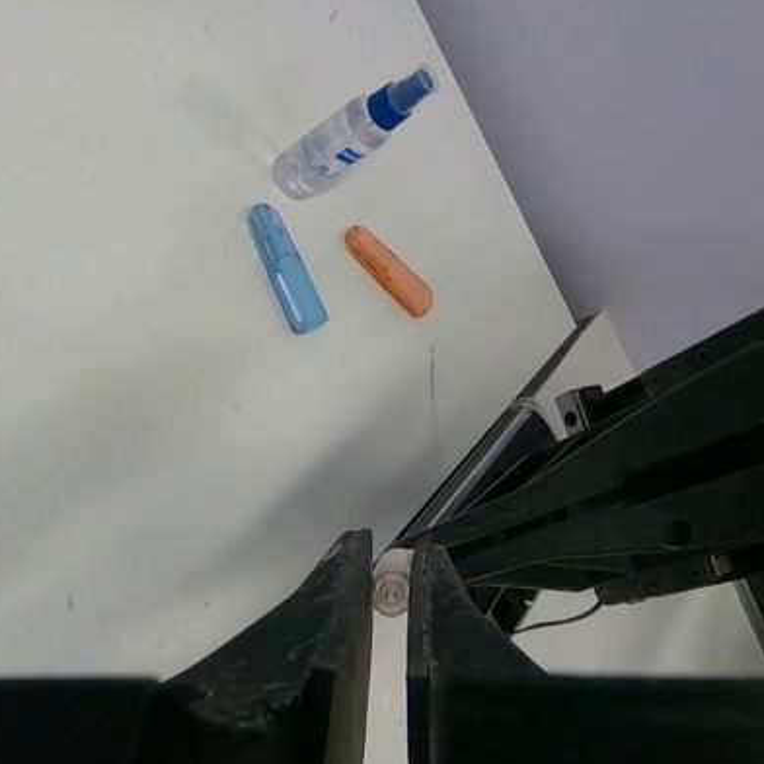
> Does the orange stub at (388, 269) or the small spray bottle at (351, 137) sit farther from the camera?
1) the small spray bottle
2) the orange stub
2
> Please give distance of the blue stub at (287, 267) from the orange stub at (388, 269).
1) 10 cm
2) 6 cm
1
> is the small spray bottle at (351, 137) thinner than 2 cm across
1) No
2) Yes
1
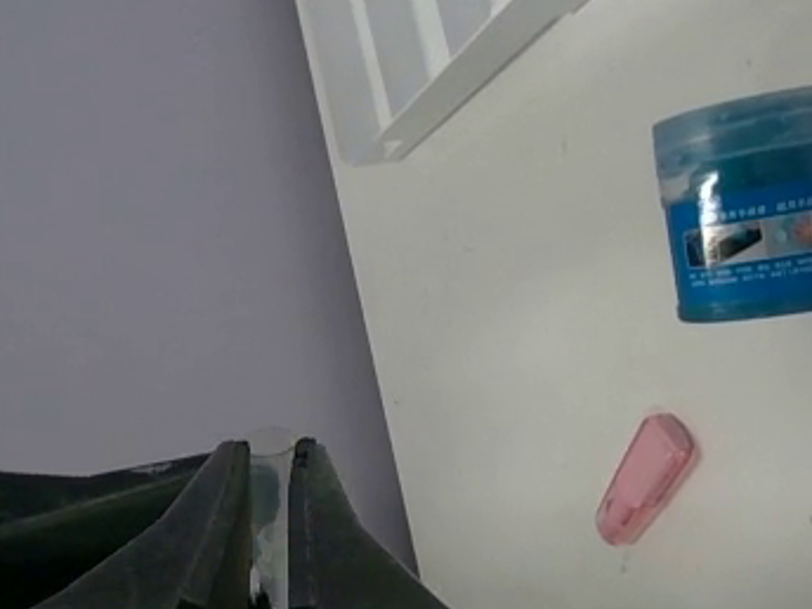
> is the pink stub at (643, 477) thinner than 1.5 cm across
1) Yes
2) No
2
